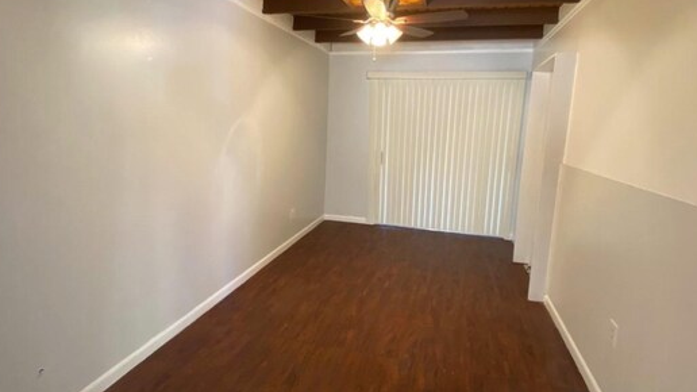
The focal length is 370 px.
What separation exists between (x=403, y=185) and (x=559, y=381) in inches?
121

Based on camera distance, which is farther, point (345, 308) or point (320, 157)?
point (320, 157)

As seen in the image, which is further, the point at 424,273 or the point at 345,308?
the point at 424,273

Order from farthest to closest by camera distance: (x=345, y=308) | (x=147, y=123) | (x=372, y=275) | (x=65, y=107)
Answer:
(x=372, y=275), (x=345, y=308), (x=147, y=123), (x=65, y=107)

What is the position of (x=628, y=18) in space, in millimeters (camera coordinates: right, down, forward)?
(1392, -881, 1732)

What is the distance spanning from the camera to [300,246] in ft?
13.8

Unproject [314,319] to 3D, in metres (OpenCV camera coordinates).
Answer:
(-0.24, 0.89, 2.73)

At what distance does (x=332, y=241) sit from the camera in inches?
174

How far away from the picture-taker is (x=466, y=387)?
204 centimetres

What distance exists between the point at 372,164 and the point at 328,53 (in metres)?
1.52

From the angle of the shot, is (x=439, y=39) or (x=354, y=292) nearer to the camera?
(x=354, y=292)

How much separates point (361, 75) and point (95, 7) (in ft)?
10.9

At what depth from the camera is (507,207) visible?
14.7ft

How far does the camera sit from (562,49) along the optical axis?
284 cm

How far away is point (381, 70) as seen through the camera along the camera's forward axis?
181 inches

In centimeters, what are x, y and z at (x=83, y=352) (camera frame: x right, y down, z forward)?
(-129, 76, 192)

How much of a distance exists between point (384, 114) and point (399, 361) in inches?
127

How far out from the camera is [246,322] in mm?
2687

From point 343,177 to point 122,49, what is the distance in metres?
3.40

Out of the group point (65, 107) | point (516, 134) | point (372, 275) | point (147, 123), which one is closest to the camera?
point (65, 107)

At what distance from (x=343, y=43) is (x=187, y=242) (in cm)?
318

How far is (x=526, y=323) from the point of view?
2.68 meters

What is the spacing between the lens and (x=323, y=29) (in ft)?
11.8
